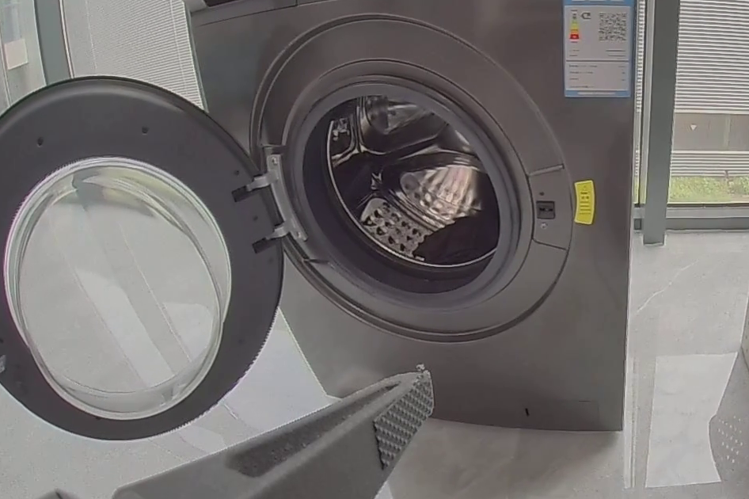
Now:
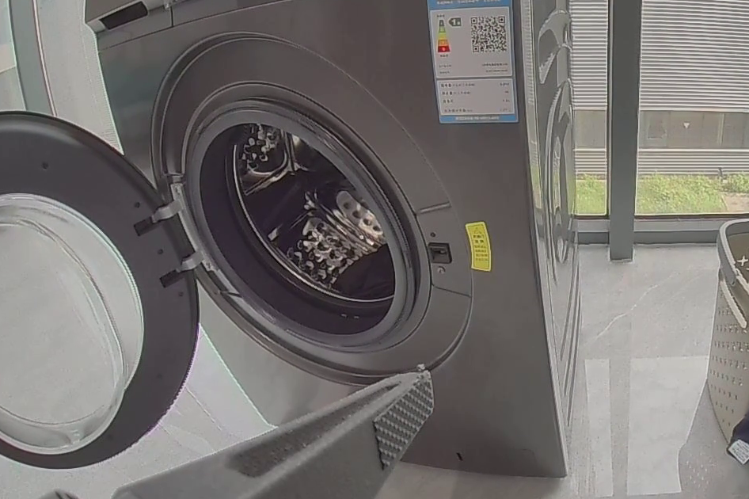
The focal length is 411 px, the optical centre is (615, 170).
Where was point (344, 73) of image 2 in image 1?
[479, 53]
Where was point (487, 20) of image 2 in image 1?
[612, 16]
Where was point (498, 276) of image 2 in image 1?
[596, 230]
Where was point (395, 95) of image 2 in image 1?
[526, 73]
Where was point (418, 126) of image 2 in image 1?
[543, 99]
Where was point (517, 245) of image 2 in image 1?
[617, 201]
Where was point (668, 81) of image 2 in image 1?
[698, 78]
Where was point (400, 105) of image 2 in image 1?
[529, 82]
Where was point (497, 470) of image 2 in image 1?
[559, 426]
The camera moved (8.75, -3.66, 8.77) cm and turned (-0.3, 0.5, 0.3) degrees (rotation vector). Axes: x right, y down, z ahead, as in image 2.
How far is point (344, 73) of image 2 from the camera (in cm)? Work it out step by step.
Match in image 1: (479, 53)
Lens distortion: too large to triangulate
Depth by eye ≈ 30.2 cm
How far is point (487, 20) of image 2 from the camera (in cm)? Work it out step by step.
Match in image 1: (612, 16)
Lens distortion: too large to triangulate
Depth by eye ≈ 28.8 cm
